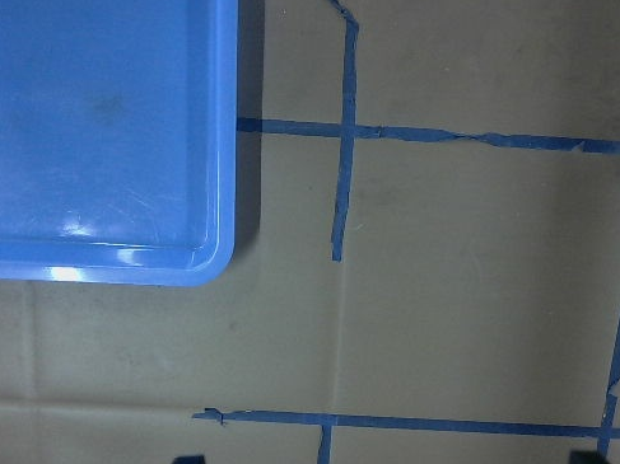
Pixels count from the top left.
Prompt: How far would I have to move to get from pixel (199, 1) to pixel (246, 104) in a straight line?
[A] 8 centimeters
[B] 3 centimeters
[C] 5 centimeters
[D] 2 centimeters
Response: A

Prompt: Along the viewing direction, how far away is pixel (350, 87)?
[A] 68 centimeters
[B] 45 centimeters
Response: B

Prompt: Which object, pixel (270, 426) or pixel (220, 116), has more distance to the camera?
[A] pixel (220, 116)
[B] pixel (270, 426)
Response: B

Prompt: From where this photo was taken, how far away is pixel (199, 1)?
[A] 44 centimeters
[B] 10 centimeters
[C] 21 centimeters
Response: A

Prompt: Estimate the camera's range to pixel (133, 170).
[A] 89 centimeters
[B] 46 centimeters
Response: B

